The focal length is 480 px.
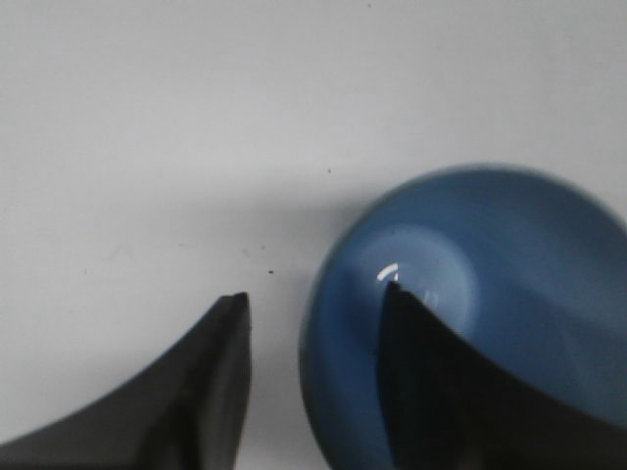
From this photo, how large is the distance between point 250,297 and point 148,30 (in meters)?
0.102

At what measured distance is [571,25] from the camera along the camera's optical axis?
18.4cm

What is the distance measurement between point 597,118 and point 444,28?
0.067 m

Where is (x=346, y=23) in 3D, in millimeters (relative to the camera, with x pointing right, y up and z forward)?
(12, 70, 178)

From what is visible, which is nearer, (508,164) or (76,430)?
(76,430)

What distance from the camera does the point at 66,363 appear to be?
167 mm

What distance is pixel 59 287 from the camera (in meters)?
0.168

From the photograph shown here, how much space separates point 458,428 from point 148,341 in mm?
126

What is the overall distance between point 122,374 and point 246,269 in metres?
0.055

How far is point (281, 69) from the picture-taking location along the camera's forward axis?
0.176m

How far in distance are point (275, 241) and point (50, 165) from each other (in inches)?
3.26

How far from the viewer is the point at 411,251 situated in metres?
0.175

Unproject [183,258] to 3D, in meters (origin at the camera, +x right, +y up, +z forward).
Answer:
(-0.046, -0.016, 0.171)

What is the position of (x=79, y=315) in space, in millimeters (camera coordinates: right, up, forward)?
(-81, -35, 168)

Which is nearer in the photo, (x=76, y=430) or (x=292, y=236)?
(x=76, y=430)

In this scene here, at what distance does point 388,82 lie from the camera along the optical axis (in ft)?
0.585

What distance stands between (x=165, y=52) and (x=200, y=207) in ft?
0.187

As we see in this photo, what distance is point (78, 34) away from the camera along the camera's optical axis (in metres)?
0.171

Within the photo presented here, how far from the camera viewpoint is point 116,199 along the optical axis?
0.558 feet

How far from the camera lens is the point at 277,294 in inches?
6.81

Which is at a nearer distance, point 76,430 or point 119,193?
point 76,430
